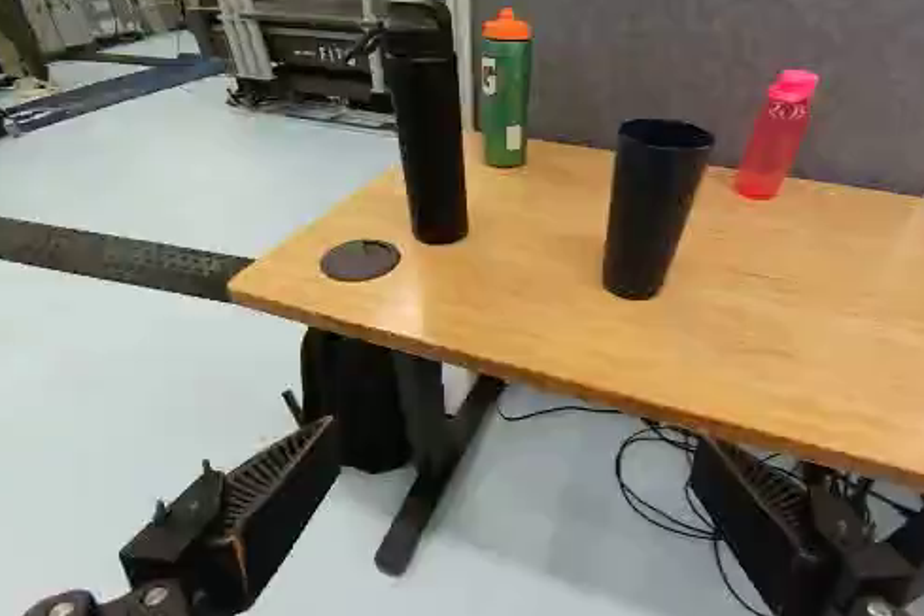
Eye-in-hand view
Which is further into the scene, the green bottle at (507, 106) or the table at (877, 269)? The more distant is the green bottle.
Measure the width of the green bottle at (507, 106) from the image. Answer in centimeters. Something like 7 cm.
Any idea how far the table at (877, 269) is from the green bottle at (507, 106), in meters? Looks like 0.55 m.
